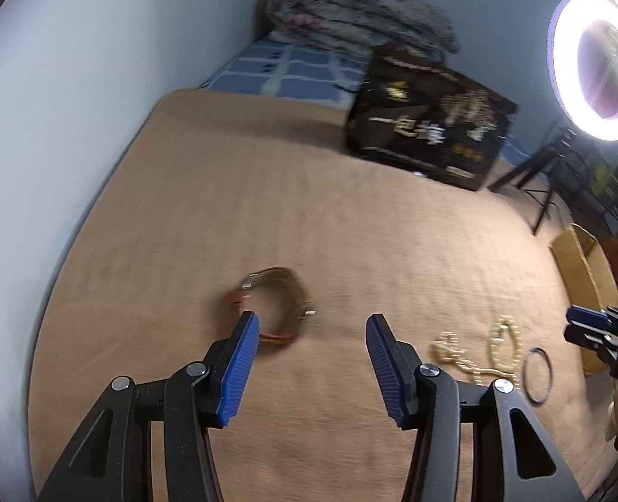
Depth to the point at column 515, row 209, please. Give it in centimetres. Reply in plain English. From the lens, the point at column 515, row 209 is about 36.7 cm away.
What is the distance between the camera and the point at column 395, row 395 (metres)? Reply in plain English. The point at column 395, row 395 has a depth from the camera of 0.071 m.
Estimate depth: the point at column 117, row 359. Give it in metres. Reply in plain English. The point at column 117, row 359 appears at a camera distance of 0.147 m.
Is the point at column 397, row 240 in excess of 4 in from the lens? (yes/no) yes
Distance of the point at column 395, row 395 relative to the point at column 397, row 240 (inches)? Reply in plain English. Taking depth into account, the point at column 397, row 240 and the point at column 395, row 395 are 8.2 in apart.
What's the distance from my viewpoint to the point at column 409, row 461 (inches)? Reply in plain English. From the lens, the point at column 409, row 461 is about 5.6 in away.
